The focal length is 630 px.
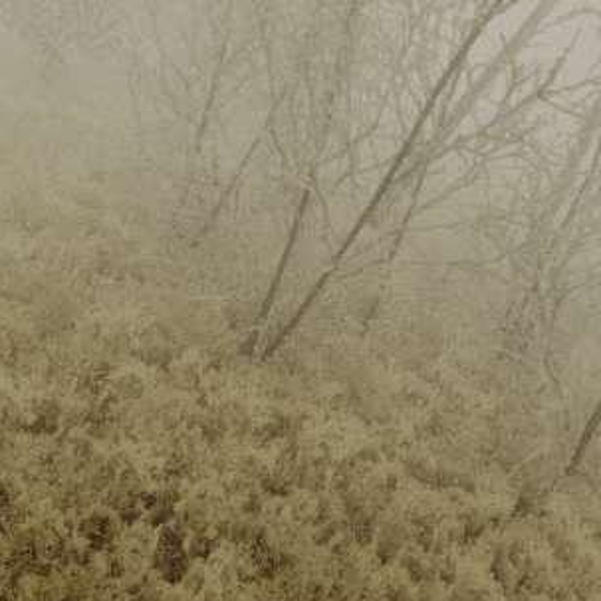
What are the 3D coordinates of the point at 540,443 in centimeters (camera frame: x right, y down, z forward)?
(293, 168, 785)

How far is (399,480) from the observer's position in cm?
662

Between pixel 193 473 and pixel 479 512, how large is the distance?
10.1 feet

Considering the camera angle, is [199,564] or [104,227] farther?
[104,227]

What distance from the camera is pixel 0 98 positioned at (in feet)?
38.8

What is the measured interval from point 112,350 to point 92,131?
6304 mm

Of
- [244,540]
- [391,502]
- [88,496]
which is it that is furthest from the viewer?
[391,502]

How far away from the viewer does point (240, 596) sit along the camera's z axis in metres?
5.01

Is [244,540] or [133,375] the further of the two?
[133,375]

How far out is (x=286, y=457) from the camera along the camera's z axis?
6.29m

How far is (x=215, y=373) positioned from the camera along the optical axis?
7.13 metres

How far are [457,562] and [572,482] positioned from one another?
91.0 inches

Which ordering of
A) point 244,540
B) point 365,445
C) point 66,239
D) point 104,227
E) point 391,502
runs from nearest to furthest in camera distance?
point 244,540 → point 391,502 → point 365,445 → point 66,239 → point 104,227

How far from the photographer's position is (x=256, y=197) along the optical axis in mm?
12416

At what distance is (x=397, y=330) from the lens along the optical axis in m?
9.31

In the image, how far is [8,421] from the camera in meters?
5.93

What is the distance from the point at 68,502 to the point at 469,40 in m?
5.00

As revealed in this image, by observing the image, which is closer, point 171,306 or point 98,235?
point 171,306

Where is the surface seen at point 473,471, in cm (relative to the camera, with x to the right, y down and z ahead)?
(195, 184, 732)

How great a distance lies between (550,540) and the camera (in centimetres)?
682

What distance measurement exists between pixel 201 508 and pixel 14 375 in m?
2.22

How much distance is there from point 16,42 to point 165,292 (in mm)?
11767

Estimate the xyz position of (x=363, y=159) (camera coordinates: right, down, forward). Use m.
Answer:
(1.81, -4.03, 17.39)
